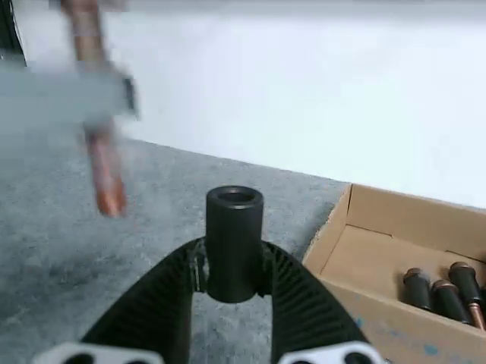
How far off is the sleeve from whoever took this picture? I need it in centimetres. Number only.
10.4

Looking at the sleeve, how wide is it? I need it in centimetres. Number only.
1.8

Work out how long the sleeve is. I need it in centimetres. Number only.
3.8

